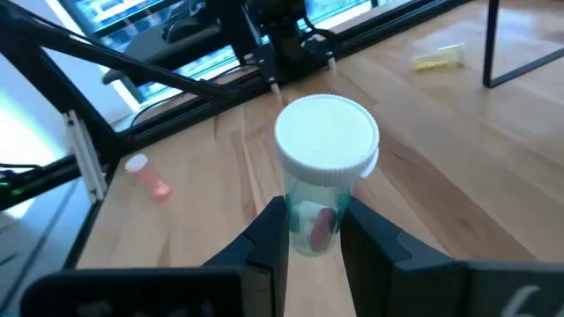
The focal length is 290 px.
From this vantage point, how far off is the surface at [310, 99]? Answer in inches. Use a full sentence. Along the camera's viewing axis, the surface at [310, 99] is 3 in out.
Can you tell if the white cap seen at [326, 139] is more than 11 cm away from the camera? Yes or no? no
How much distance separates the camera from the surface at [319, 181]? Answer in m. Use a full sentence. Along the camera's viewing axis, the surface at [319, 181] is 0.06 m out.
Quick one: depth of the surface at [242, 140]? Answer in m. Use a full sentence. In this image, the depth of the surface at [242, 140] is roughly 0.41 m.
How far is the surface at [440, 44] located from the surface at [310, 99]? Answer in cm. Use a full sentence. The direct distance between the surface at [440, 44] and the surface at [310, 99] works out to 45 cm.
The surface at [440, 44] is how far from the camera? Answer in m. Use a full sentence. The z-distance from the camera to the surface at [440, 44] is 0.43 m.
